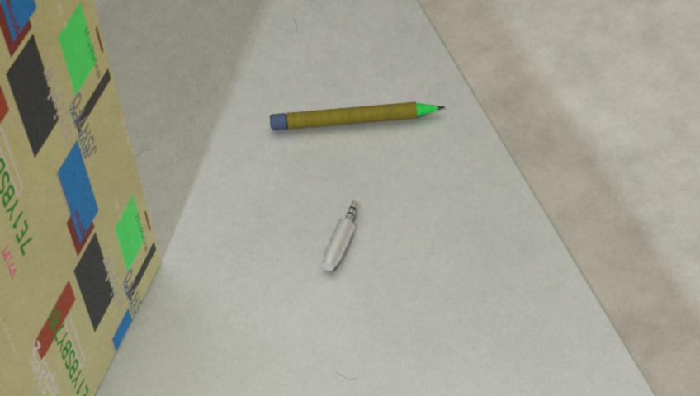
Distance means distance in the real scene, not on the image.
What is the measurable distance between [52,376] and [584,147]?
3.429ft

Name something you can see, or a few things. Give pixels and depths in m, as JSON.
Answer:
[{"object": "pen", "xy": [350, 115], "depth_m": 0.667}]

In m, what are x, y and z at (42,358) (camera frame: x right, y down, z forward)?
(-0.118, 0.062, 0.519)

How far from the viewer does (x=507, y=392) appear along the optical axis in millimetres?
564

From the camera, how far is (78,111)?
509 millimetres

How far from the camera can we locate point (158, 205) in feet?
2.113

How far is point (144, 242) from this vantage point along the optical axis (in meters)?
0.597

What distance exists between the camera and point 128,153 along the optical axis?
561 mm

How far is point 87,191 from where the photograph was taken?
53.0 cm

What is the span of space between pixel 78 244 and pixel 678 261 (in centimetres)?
96.4

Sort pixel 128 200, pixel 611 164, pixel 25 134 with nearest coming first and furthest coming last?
pixel 25 134
pixel 128 200
pixel 611 164

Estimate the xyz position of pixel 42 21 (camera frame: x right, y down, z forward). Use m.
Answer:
(-0.106, -0.061, 0.469)

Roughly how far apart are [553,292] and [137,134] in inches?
8.80

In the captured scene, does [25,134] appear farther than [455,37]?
No

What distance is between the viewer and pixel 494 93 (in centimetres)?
156.1

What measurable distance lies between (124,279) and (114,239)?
0.025 meters

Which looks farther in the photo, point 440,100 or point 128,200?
point 440,100

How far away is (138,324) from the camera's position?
1.963 feet
